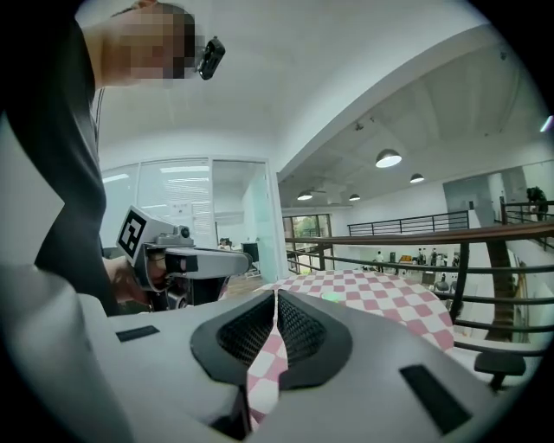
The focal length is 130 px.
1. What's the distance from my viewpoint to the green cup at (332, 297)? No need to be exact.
0.48 m
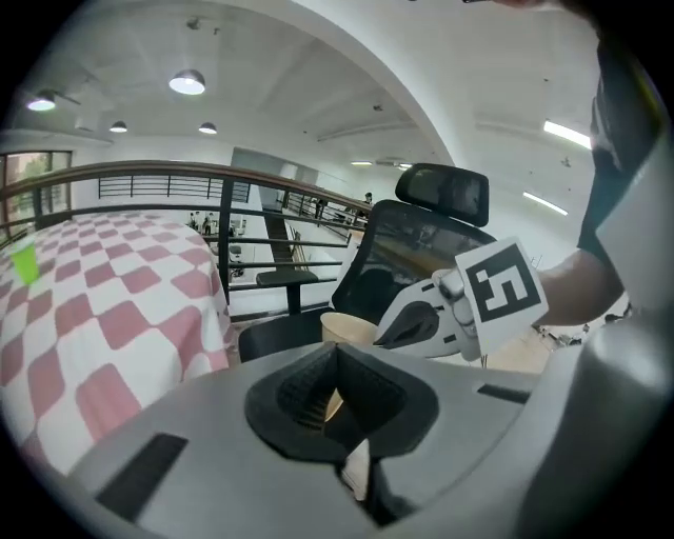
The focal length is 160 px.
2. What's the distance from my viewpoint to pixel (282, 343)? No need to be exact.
0.49 m
